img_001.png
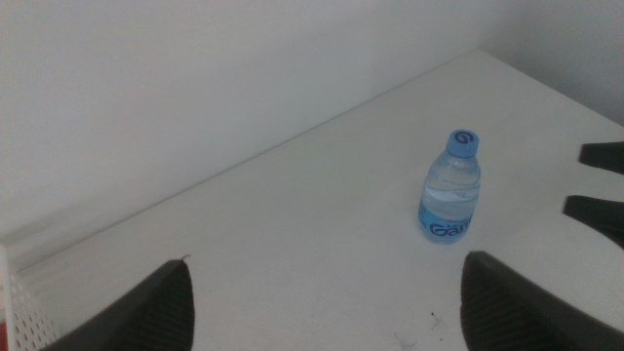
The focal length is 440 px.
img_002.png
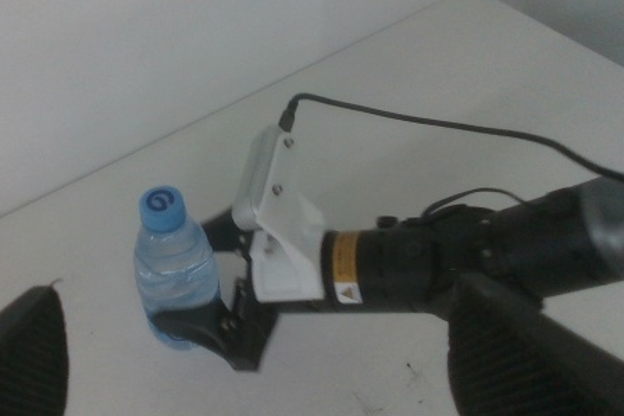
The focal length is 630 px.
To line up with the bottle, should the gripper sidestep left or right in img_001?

right

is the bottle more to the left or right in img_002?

left

